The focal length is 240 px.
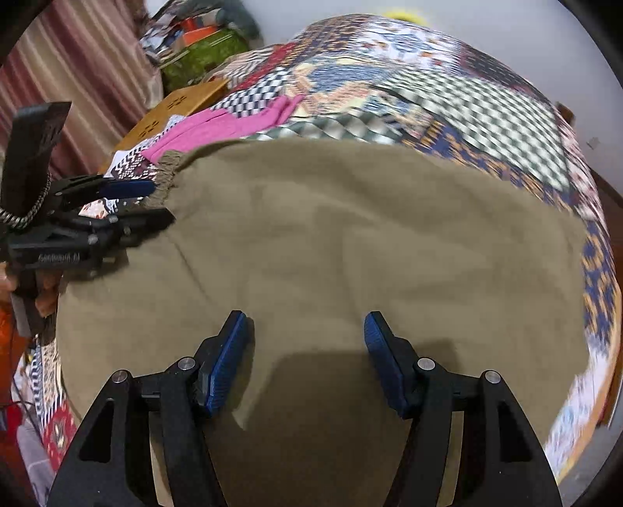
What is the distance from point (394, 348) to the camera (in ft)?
0.262

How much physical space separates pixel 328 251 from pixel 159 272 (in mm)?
103

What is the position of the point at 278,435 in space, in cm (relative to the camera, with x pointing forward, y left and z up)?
(8.1, 1.1, -7.5)

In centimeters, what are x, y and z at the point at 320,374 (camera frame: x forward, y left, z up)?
(9.7, -0.7, -5.0)

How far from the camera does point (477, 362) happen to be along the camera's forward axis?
0.297ft

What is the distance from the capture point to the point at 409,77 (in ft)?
0.792

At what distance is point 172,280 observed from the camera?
0.126 meters

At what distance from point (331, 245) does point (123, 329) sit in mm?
129

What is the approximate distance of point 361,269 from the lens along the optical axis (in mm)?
118

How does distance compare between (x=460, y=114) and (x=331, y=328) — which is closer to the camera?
(x=331, y=328)

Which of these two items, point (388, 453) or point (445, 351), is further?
point (445, 351)

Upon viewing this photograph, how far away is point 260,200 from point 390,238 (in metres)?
0.080

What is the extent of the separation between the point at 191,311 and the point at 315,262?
2.80 inches

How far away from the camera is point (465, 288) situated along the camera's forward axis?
0.106m

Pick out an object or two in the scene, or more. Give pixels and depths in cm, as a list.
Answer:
- olive-khaki cotton pants (330, 234): 12.7 cm

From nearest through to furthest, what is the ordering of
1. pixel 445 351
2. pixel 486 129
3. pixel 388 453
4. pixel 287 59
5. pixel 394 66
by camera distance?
pixel 388 453 < pixel 445 351 < pixel 486 129 < pixel 394 66 < pixel 287 59

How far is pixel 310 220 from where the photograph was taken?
0.430ft

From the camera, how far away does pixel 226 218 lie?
14.3 cm
